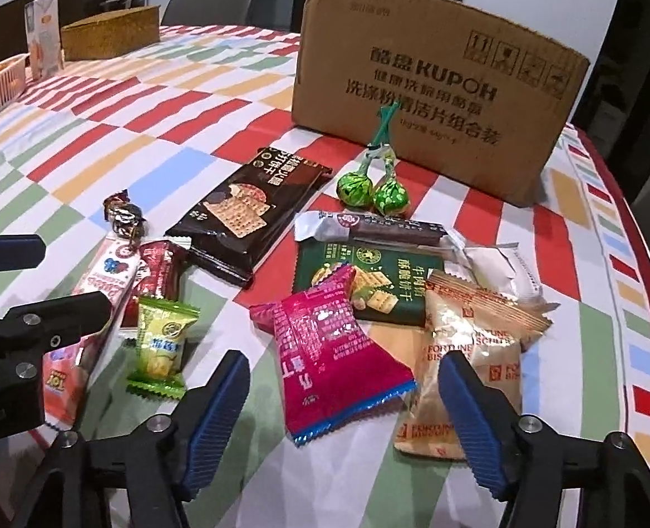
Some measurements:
Along the camera's viewing axis, the surface at <286, 121> is 32.3 cm out.
Along the camera's viewing axis, the woven yellow box seen at <111, 29> is 46.9 cm out.
Along the camera's viewing axis, the surface at <98, 19> is 47.8 cm out.
Along the camera's viewing axis, the dark green cracker pack seen at <367, 274> is 18.5 cm out.
Along the camera's viewing axis, the bright pink packet seen at <330, 352> is 13.2 cm out.
